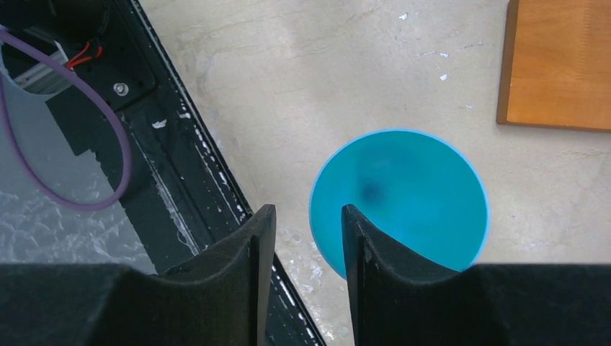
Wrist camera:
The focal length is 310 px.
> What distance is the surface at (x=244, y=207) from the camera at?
About 32.2 centimeters
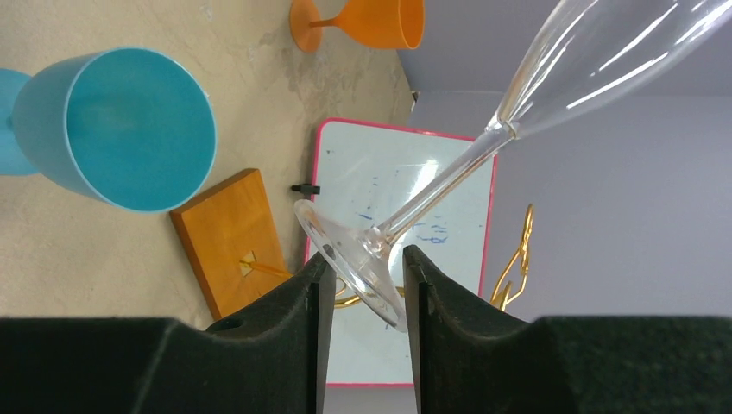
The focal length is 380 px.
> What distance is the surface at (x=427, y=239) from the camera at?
About 60.9 centimeters
